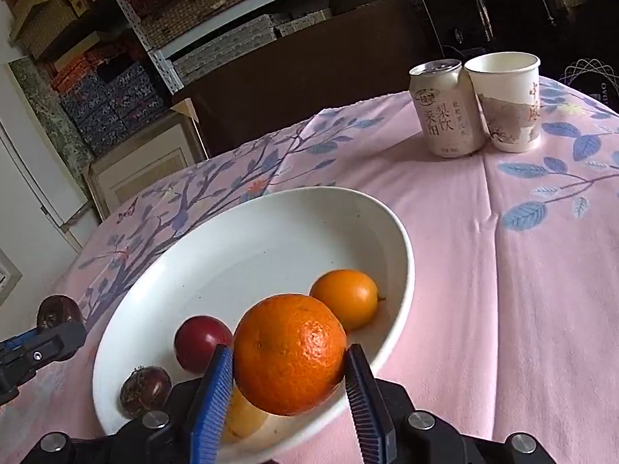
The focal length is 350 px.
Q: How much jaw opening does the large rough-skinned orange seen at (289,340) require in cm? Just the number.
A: 3.8
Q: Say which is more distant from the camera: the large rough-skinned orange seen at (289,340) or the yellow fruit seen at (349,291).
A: yellow fruit
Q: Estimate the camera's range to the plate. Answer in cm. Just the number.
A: 31.6
